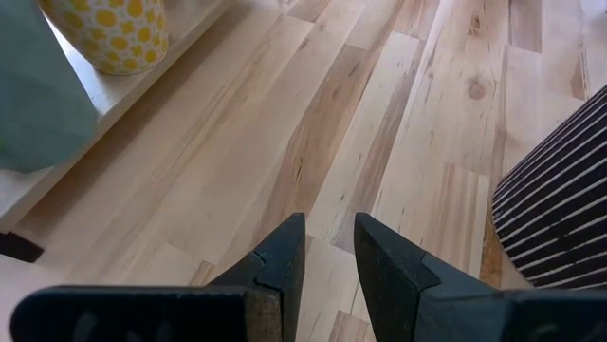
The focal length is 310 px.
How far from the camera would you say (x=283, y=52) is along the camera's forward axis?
33.9cm

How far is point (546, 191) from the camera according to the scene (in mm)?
192

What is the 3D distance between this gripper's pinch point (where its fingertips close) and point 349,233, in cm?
13.0

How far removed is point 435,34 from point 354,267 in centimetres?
30.9

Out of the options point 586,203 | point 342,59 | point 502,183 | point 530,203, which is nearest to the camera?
point 586,203

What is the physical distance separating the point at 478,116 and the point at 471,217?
0.383ft

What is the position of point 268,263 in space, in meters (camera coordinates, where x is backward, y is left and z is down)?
(-0.068, 0.008, 0.020)

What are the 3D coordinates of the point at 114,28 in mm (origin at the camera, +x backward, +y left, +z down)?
(-203, 128, -97)

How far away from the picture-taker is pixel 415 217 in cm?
24.6

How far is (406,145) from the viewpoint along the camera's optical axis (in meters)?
0.282

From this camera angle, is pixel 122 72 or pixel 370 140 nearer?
pixel 122 72

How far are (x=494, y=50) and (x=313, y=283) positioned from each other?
34.9cm

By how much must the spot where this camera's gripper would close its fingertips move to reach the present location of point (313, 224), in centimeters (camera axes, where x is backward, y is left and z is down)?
(-12.8, 0.4, 2.0)

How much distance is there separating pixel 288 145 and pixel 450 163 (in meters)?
0.146

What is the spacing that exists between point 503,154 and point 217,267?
269 mm

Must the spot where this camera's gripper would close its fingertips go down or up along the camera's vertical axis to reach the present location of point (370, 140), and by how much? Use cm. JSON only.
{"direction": "up", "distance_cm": 5.0}

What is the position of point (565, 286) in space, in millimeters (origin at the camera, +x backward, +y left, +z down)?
(-198, -169, 73)

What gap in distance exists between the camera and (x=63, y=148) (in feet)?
0.642

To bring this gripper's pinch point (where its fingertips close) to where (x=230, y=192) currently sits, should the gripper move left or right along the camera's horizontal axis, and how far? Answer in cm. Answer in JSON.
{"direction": "left", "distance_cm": 7.0}

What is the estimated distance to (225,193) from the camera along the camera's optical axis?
0.806 feet

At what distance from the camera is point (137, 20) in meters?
0.209

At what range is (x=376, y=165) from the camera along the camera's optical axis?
26.9 cm

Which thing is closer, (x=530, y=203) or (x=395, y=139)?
(x=530, y=203)

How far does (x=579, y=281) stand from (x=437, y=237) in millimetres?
85

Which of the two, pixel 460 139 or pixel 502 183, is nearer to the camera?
pixel 502 183

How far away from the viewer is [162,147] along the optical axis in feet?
0.864

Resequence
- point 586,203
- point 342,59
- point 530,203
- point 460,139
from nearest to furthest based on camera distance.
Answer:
point 586,203 → point 530,203 → point 460,139 → point 342,59
